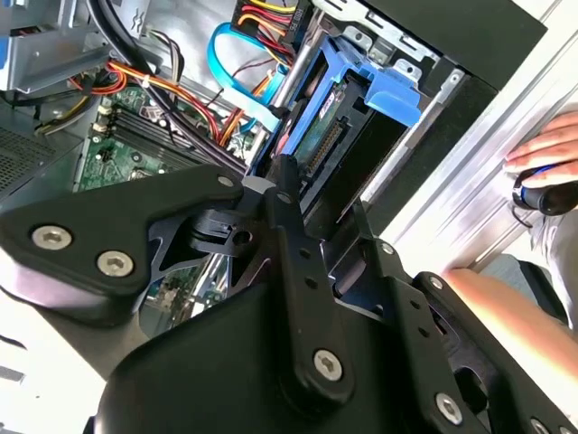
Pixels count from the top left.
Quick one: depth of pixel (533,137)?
approximately 39.2 cm

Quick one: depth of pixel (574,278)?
approximately 53.0 cm

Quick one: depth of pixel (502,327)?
approximately 41.2 cm

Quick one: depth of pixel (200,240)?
approximately 10.9 cm

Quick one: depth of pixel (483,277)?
approximately 47.2 cm

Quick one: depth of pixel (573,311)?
approximately 52.4 cm

